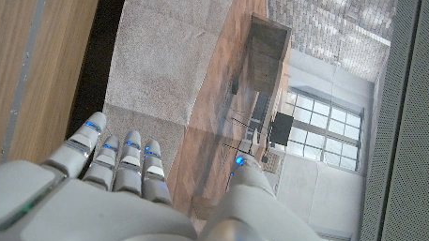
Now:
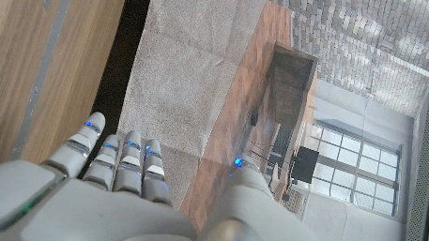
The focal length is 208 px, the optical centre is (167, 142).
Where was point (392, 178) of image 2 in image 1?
[356, 138]
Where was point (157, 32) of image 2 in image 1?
[138, 4]
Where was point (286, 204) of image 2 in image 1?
[265, 166]
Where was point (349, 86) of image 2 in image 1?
[319, 55]
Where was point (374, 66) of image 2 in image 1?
[341, 35]
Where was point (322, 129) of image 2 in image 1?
[296, 96]
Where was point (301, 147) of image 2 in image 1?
[278, 113]
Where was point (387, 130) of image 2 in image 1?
[352, 95]
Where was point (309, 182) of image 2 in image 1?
[285, 144]
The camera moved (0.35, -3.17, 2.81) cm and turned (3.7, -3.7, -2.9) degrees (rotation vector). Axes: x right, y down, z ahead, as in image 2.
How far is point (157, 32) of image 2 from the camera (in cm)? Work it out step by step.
Same point in image 1: (138, 4)
Lens distortion: small, but non-square pixels can throw off triangulation
Estimated depth ~ 46.2 cm
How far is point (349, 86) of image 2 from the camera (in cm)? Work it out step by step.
Same point in image 1: (319, 55)
Lens distortion: small, but non-square pixels can throw off triangulation
Estimated depth ~ 53.1 cm
